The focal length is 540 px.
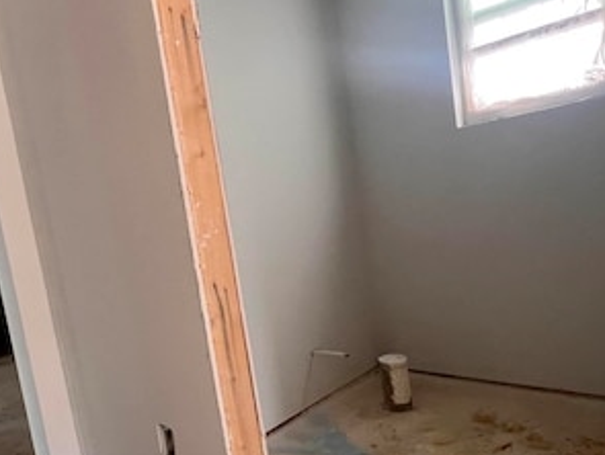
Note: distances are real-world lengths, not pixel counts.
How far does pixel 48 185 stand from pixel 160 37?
710 mm

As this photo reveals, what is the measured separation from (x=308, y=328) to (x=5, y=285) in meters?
1.55

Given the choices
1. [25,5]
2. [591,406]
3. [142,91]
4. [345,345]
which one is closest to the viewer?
[142,91]

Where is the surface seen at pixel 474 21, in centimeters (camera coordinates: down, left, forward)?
(-92, -75, 271)

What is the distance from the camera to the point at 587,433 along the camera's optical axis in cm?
227

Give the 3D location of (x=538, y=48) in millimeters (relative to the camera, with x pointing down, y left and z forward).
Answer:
(-747, -966, 2574)

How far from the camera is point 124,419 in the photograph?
153 centimetres

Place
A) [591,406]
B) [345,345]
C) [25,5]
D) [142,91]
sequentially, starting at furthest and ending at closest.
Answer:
[345,345] > [591,406] > [25,5] > [142,91]

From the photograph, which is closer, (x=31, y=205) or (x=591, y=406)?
(x=31, y=205)

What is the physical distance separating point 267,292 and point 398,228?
0.86m

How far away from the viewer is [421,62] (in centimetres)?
279

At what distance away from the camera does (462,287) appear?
2.87 metres

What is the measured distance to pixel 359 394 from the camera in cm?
288

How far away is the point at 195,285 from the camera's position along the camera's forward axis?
1.18m

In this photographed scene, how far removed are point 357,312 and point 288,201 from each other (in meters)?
0.80

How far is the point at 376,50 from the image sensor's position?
2932mm

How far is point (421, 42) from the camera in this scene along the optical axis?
2.77 metres

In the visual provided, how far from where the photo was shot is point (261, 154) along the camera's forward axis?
2630 millimetres

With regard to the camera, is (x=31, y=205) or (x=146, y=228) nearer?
(x=146, y=228)

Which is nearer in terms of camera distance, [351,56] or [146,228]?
[146,228]

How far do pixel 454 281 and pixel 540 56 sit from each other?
42.6 inches

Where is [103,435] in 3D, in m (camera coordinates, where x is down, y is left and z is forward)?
(0.70, 0.67, 1.65)

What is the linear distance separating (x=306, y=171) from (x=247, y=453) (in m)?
1.80
